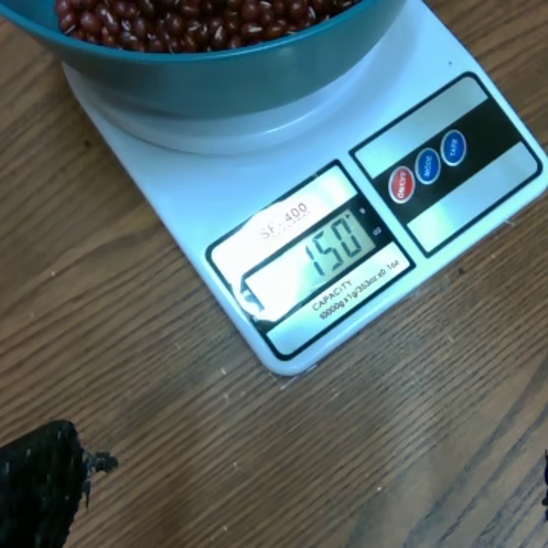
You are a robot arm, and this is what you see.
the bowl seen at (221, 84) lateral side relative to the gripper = left
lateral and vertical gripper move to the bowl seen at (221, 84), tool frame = left 3.0cm, up 5.9cm
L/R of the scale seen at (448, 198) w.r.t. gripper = right
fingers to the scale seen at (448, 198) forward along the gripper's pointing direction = 13.3cm
